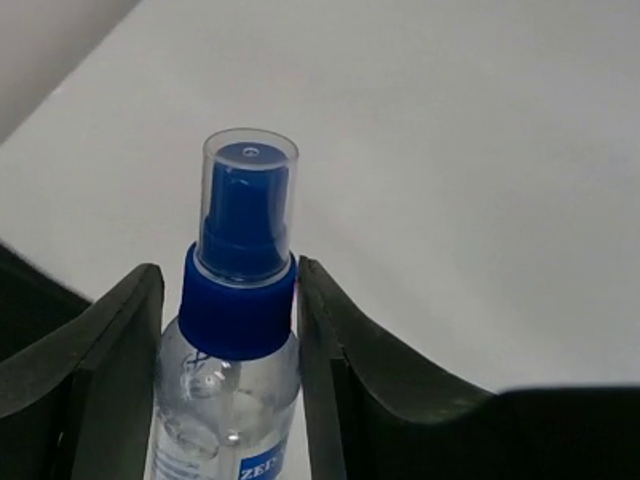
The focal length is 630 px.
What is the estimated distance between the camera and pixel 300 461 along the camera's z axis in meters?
0.375

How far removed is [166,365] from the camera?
12.7 centimetres

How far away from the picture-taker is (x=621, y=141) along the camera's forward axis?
0.376 meters

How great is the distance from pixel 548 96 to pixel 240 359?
34.3 cm

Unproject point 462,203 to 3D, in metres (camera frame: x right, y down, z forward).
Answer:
(0.086, -0.023, 0.399)

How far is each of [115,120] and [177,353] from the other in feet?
1.553

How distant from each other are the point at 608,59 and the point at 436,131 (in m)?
0.111

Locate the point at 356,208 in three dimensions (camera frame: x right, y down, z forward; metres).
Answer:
(0.024, -0.022, 0.424)

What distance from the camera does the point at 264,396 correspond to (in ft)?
0.415

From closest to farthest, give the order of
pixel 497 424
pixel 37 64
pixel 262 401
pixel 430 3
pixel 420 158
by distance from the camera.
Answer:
pixel 497 424
pixel 262 401
pixel 420 158
pixel 430 3
pixel 37 64

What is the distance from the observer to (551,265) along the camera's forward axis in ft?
1.197

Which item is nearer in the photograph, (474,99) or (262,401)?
(262,401)

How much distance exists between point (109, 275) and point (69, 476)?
17.04 inches

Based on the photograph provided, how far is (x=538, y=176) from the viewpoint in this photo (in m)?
0.387

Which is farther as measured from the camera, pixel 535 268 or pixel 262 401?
pixel 535 268

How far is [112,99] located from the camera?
0.566 m

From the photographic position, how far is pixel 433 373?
0.085m

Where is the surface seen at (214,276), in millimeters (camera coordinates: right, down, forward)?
(-19, 7, 115)

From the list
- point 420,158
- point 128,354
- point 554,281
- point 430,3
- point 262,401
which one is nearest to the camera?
point 128,354

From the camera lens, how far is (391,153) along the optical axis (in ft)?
1.412

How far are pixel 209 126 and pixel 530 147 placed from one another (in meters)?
0.246

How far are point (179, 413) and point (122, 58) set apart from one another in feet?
1.734

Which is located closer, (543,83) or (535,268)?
(535,268)
